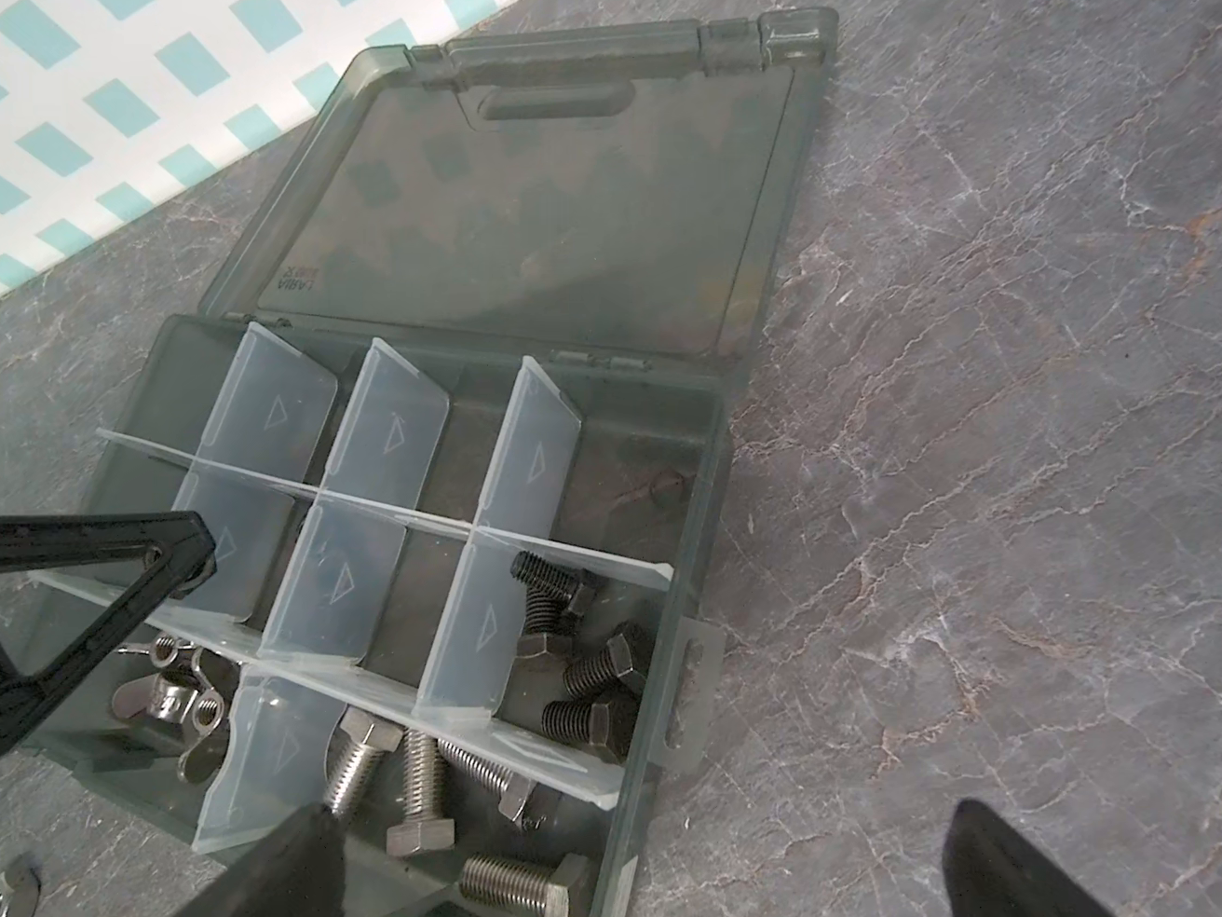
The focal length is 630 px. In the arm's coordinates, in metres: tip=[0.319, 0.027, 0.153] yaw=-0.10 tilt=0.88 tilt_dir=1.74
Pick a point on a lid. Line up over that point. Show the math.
Lid: at (531, 191)
Going straight down, the gripper lands at: (760, 791)
Gap right in the picture ≈ -0.101 m
Gap up in the picture ≈ 0.274 m
Picture right, in the arm's axes = (cos(yaw), sin(yaw)) = (cos(-0.10), sin(-0.10)) = (0.995, -0.100)
Picture up, in the arm's axes = (-sin(yaw), cos(yaw)) = (0.100, 0.995)
Move = gap right × picture right + gap up × picture up = -0.101 × (0.995, -0.100) + 0.274 × (0.100, 0.995) = (-0.073, 0.283) m
Goal = tip + move = (0.319, 0.027) + (-0.073, 0.283) = (0.246, 0.310) m
Length of the move = √((-0.073)² + 0.283²) = 0.292 m
Lined up to begin with (within 0.02 m)? 0.292 ≥ 0.02, so no
